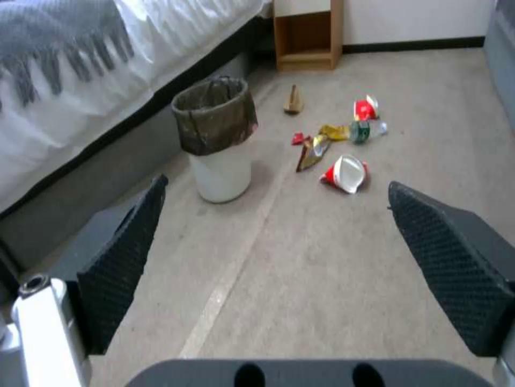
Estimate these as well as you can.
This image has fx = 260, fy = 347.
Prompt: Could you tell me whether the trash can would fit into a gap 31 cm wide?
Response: Yes.

